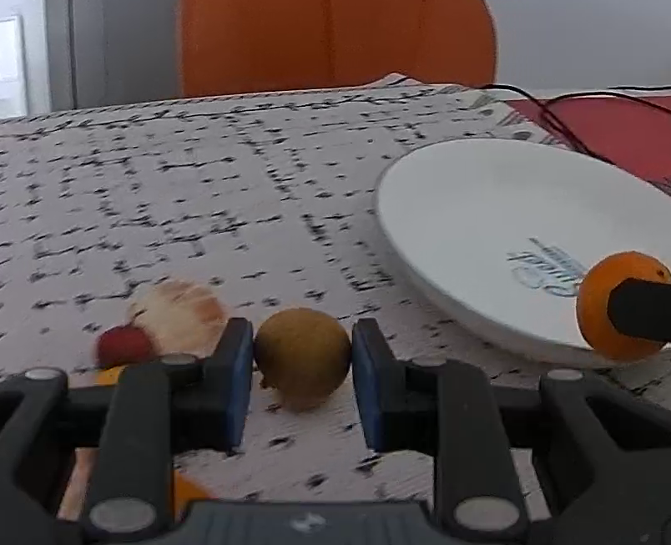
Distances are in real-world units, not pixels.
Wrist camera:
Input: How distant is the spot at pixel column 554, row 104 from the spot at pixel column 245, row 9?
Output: Just about 37 centimetres.
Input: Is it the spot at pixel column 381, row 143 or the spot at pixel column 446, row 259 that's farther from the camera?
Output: The spot at pixel column 381, row 143 is further away.
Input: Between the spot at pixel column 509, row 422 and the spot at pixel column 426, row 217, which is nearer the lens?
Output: Looks like the spot at pixel column 509, row 422.
